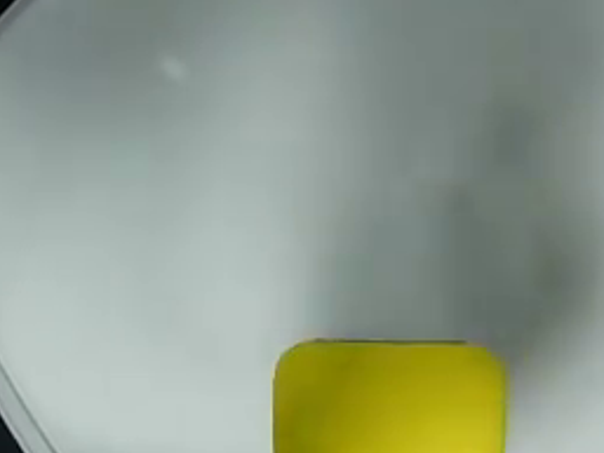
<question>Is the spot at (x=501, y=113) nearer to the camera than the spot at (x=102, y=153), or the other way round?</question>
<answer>The spot at (x=501, y=113) sits closer.</answer>
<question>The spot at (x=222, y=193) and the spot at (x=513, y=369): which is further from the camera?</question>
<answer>It would be the spot at (x=222, y=193).</answer>
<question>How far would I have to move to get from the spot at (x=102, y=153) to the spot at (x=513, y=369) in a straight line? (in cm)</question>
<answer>The distance is about 18.5 centimeters.</answer>
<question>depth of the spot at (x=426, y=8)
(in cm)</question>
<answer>Roughly 18.3 centimeters from the viewpoint.</answer>
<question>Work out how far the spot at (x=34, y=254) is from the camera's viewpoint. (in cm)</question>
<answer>I'd say 20.2 centimeters.</answer>
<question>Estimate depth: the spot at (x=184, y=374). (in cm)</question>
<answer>Depth: 17.9 centimeters.</answer>
